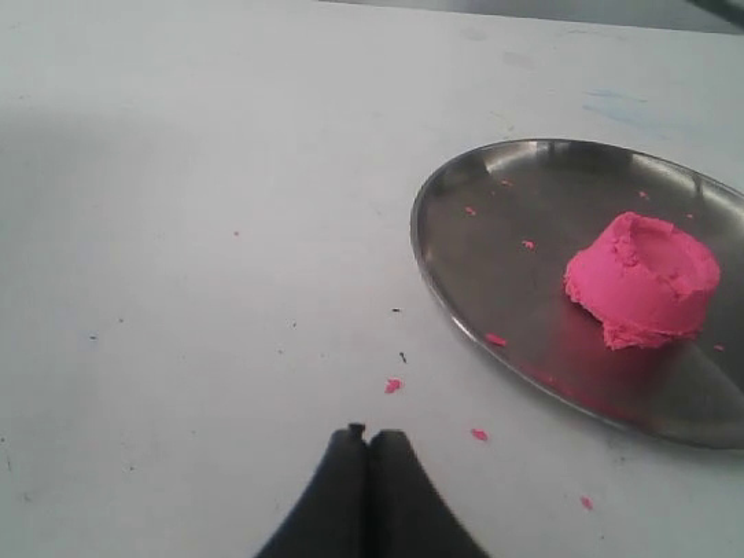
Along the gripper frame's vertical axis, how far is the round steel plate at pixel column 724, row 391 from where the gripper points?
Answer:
Down 8.7 cm.
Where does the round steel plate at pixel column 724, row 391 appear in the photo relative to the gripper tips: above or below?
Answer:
Above.
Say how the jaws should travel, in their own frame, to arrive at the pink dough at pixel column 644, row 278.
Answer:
Right 13.8 cm / down 3.6 cm / forward 21.6 cm.
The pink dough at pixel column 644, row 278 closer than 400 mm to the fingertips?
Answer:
Yes.
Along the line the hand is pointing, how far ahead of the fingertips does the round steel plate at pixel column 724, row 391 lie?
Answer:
Approximately 19.7 cm.
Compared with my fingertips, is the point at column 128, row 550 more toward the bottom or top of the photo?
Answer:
Bottom.
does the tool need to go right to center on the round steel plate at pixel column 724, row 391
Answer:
Yes.
